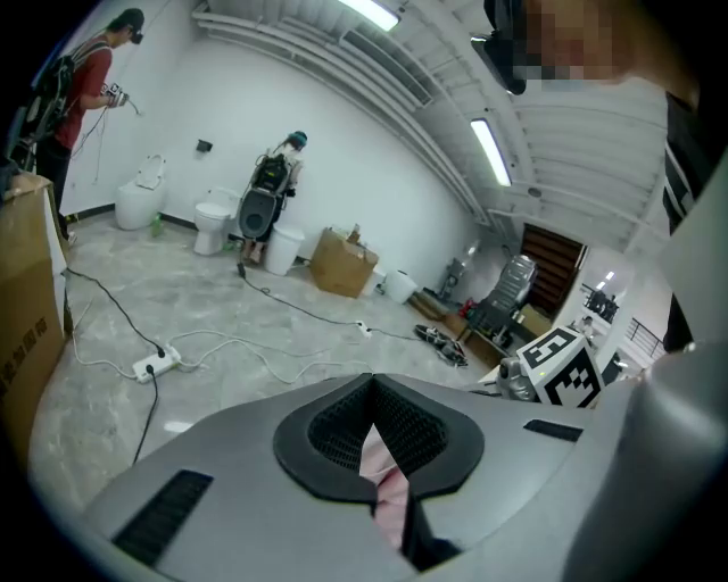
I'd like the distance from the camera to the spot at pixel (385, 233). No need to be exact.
The depth of the spot at pixel (385, 233) is 291 centimetres.
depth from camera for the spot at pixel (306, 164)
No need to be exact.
The picture puts the spot at pixel (306, 164) at a depth of 188 centimetres.
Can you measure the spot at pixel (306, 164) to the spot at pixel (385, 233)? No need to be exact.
Straight-line distance, the spot at pixel (306, 164) to the spot at pixel (385, 233): 163 centimetres.
